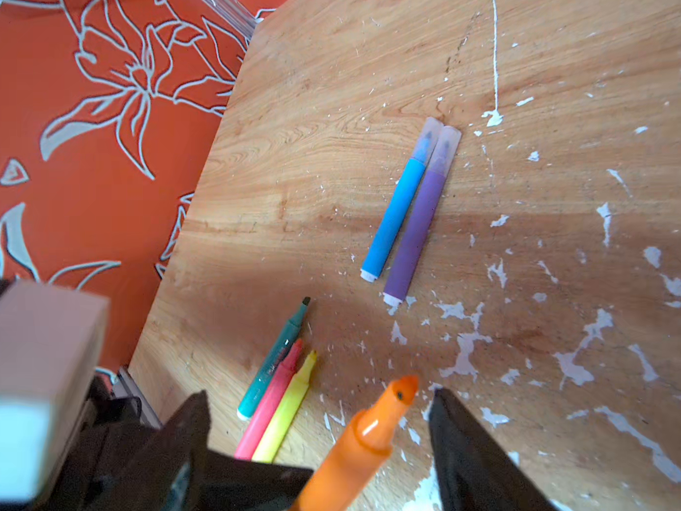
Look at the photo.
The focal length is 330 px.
Prompt: Sorting items by how far they are from the camera, farthest first, does the yellow pen seen at (284, 415) come after the orange pen seen at (359, 454)?
Response: no

Prompt: If the yellow pen seen at (284, 415) and the blue pen seen at (405, 189) were packed into a tray keeping their left-to-right order from the photo, which end would the blue pen seen at (405, 189) go in, left or right?
Response: right

Prompt: Dragging both straight at the camera, does the green pen seen at (294, 324) reach it before the orange pen seen at (359, 454)?
Response: no

Prompt: Trimming the image upward from its lower edge, which of the orange pen seen at (359, 454) or the purple pen seen at (438, 169) is the last to be trimmed off?
Response: the purple pen

Prompt: Sweeping your eyes across the image from right to left, which do you reach first, the green pen seen at (294, 324) or the blue pen seen at (405, 189)?
Response: the blue pen

Prompt: If the photo were flipped upside down, which of the yellow pen seen at (284, 415) or the purple pen seen at (438, 169) would end up nearer the bottom edge?
Response: the purple pen

